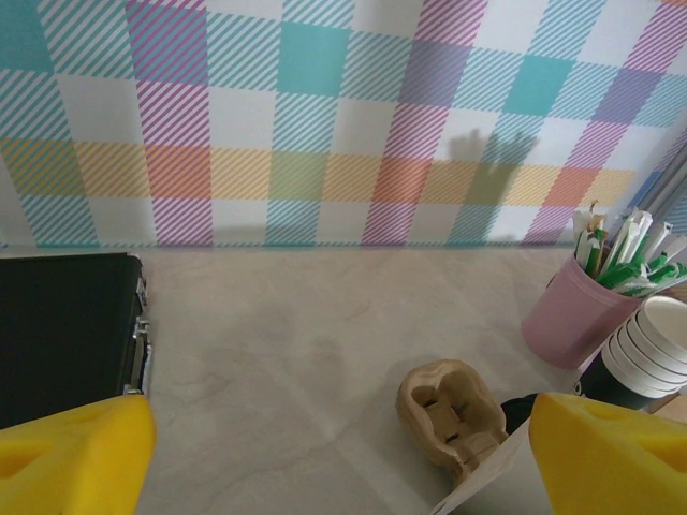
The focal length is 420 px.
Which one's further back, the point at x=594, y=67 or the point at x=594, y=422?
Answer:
The point at x=594, y=67.
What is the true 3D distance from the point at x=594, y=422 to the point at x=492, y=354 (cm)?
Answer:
58 cm.
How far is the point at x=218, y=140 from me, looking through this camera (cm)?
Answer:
59 cm.
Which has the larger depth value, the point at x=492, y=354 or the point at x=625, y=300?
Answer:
The point at x=492, y=354.
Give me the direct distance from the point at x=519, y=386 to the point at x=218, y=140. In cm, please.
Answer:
54 cm.
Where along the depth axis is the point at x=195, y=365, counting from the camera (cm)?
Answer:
52 cm.
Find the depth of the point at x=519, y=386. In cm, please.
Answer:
58 cm.
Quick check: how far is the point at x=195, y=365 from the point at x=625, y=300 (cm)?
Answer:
54 cm.
